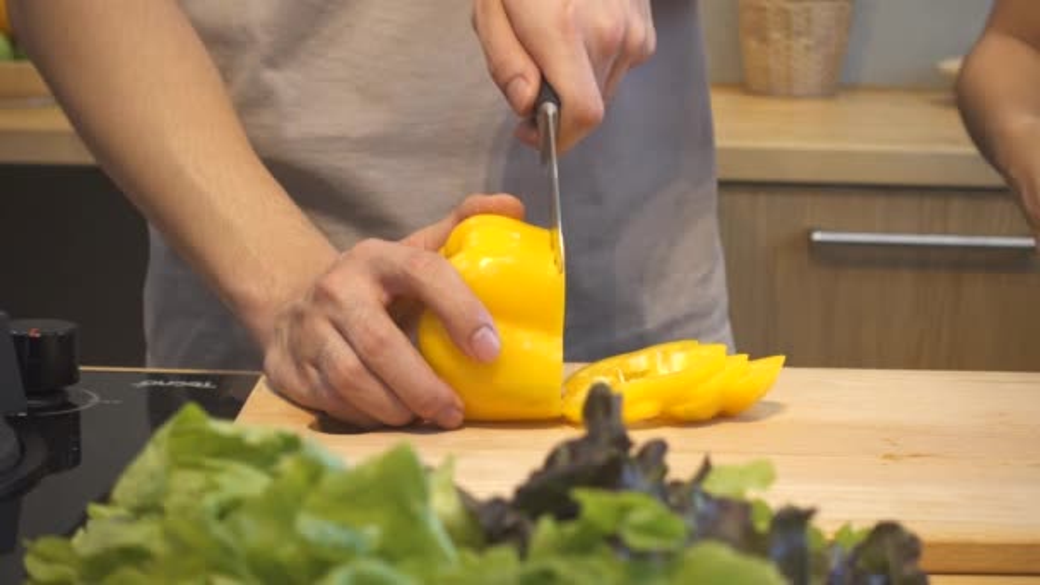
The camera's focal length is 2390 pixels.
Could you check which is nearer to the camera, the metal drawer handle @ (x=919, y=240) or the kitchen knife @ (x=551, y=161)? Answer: the kitchen knife
